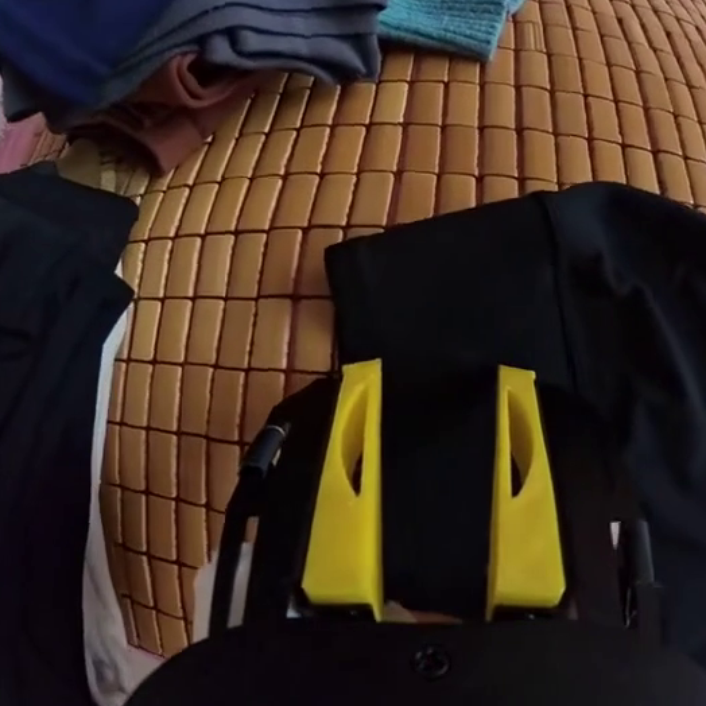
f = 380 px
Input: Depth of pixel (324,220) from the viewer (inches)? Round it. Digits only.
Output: 8
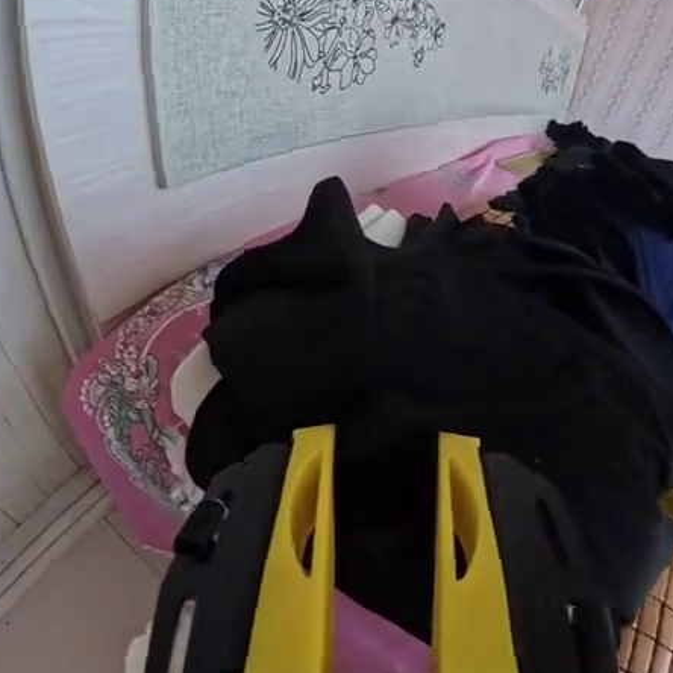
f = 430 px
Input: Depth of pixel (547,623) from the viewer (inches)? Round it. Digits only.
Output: 2
